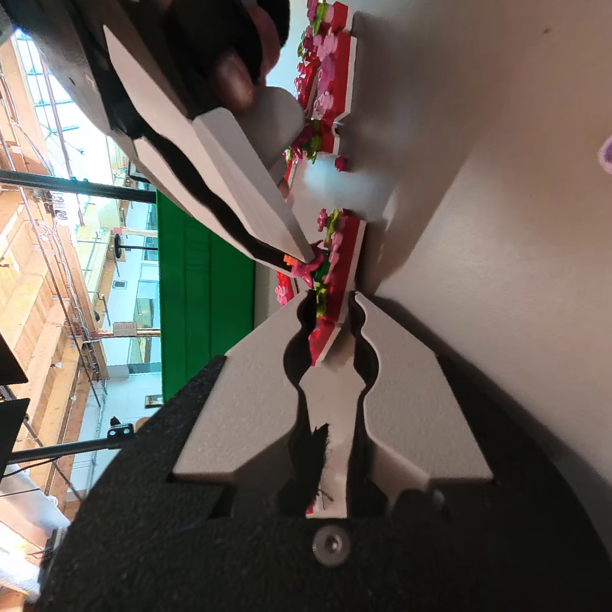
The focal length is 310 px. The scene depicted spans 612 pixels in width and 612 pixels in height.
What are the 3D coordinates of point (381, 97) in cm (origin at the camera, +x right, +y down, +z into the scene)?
(3.3, -8.8, 14.0)

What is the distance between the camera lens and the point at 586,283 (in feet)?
0.21

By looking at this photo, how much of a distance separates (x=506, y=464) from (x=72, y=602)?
7.9 cm

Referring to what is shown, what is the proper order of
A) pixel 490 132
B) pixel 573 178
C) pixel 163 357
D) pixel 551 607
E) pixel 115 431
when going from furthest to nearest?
1. pixel 115 431
2. pixel 163 357
3. pixel 490 132
4. pixel 573 178
5. pixel 551 607

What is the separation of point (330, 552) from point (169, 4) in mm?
170

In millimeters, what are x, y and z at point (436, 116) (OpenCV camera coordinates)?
(45, -63, 108)

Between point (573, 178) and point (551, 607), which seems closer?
point (551, 607)

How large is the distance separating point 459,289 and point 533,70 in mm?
56

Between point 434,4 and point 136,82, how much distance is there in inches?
4.24

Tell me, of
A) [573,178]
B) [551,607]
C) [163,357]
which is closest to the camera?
[551,607]

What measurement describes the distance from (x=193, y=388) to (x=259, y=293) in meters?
0.29

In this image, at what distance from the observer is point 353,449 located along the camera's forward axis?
15.4cm

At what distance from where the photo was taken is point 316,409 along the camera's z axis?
0.20m

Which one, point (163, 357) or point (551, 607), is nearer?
point (551, 607)

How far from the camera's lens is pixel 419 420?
7.2 cm

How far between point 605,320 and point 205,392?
0.302ft

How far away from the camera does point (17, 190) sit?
17.044 feet

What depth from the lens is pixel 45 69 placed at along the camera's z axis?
516.6 cm

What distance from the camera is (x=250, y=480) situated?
63 mm

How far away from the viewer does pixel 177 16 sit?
4.62 inches

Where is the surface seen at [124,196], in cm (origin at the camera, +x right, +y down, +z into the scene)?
(-70.0, -41.3, 132.1)

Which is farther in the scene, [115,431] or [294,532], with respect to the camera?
[115,431]

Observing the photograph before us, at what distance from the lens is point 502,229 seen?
8.2 cm
